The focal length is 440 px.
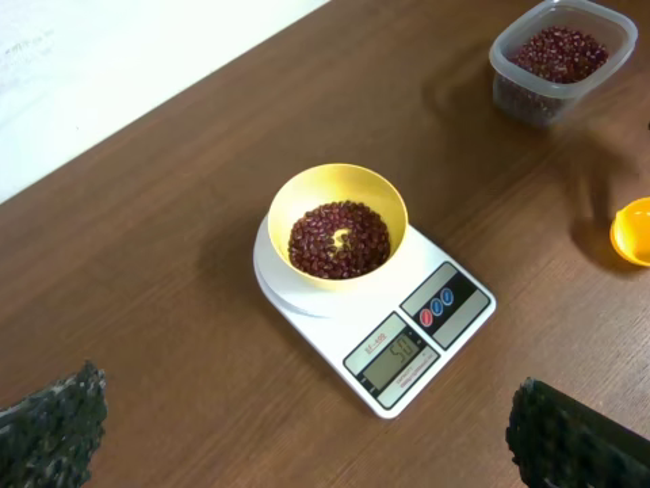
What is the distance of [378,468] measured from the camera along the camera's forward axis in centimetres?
35.6

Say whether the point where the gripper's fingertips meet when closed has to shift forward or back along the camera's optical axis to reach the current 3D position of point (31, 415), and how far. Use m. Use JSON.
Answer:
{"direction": "back", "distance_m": 0.024}

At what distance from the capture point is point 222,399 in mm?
389

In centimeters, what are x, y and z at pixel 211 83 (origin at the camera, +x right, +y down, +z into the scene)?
(-15.7, -22.2, 60.5)

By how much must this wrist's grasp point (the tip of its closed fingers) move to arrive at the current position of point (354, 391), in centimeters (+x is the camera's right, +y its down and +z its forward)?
(2.8, 9.5, 29.1)

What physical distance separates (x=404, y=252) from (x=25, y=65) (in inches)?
17.08

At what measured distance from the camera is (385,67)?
60.3 centimetres

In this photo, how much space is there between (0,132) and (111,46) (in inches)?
6.06

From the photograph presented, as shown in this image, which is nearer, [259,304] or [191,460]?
[191,460]

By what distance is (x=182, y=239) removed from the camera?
0.478 metres

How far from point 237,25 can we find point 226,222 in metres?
0.299

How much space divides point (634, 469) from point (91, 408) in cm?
9.7

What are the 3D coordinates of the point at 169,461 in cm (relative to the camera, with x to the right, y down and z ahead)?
(-13.1, 18.3, 36.5)

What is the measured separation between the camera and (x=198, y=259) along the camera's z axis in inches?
18.25

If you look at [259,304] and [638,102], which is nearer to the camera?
[259,304]

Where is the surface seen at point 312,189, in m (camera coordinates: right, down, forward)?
(-0.012, -0.052, 0.416)

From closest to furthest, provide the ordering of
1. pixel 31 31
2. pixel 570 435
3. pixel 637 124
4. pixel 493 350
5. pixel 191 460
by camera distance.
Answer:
pixel 570 435, pixel 191 460, pixel 493 350, pixel 31 31, pixel 637 124

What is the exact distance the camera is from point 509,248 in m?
0.451

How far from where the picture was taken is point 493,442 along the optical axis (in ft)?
1.187

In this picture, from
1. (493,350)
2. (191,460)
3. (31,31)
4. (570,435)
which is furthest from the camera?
(31,31)

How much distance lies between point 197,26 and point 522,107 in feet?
1.353

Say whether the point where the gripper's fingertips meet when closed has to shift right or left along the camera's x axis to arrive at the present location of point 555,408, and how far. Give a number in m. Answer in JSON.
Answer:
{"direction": "right", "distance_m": 0.047}

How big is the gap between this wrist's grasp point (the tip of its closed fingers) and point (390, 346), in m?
0.302

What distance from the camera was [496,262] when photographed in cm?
44.3

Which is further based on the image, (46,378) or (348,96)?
(348,96)

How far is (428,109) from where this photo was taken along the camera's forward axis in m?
0.557

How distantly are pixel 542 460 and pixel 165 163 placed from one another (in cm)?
52.6
